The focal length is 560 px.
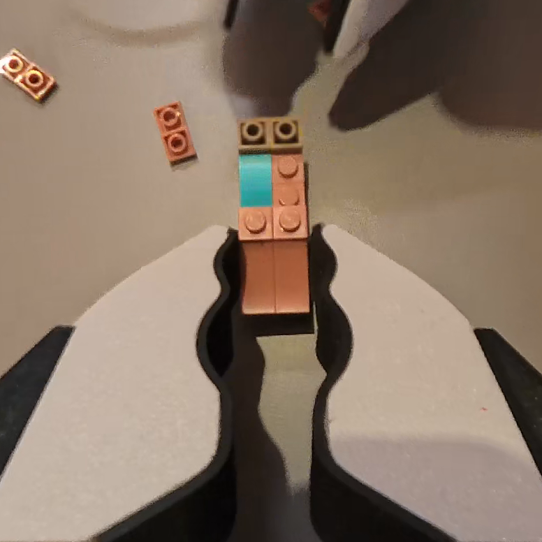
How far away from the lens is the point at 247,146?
0.137 metres

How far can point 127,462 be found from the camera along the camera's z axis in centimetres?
7.1

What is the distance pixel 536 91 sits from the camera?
6.15 inches

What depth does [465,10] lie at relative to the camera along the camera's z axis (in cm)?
16.4

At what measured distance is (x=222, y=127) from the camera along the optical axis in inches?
6.32

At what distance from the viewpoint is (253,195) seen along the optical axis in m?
0.137

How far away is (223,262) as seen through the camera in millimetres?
114

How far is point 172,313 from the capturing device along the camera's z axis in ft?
0.317
